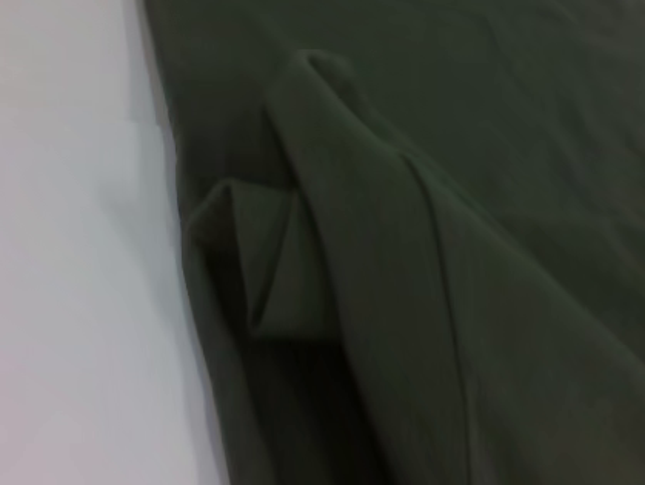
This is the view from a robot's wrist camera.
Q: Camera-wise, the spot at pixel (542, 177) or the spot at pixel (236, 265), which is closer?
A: Looks like the spot at pixel (236, 265).
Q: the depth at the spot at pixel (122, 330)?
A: I'd estimate 23.5 cm.
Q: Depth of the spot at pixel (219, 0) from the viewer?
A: Around 36.9 cm.
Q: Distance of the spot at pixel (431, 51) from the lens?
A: About 41.7 cm from the camera.
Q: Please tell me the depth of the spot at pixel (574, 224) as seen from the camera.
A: 36.0 cm or so.
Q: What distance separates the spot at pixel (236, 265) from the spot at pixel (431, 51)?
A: Somewhere around 19.3 cm.
